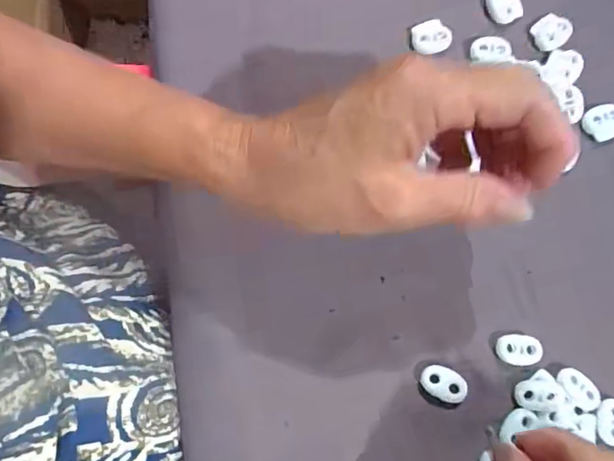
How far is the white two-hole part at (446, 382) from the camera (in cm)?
25.5
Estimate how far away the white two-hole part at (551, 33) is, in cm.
29.5
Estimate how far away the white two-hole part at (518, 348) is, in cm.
26.2
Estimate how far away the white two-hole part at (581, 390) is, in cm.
25.6
